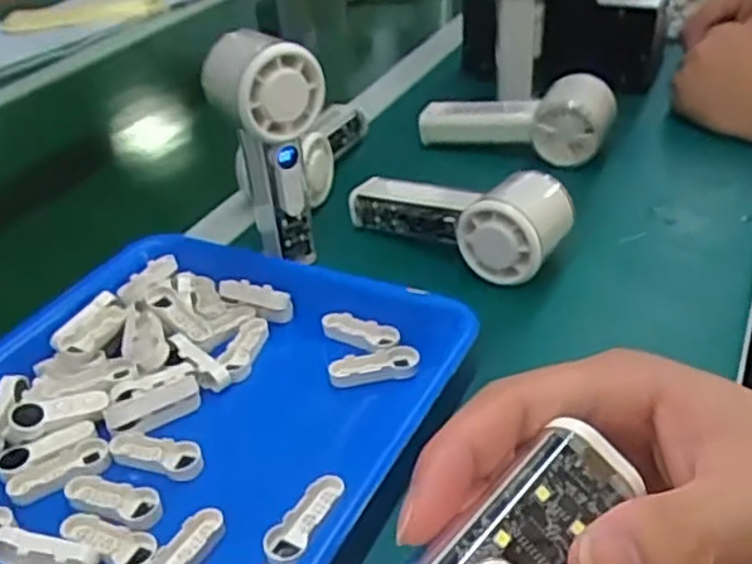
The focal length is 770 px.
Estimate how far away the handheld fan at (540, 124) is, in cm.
63.9
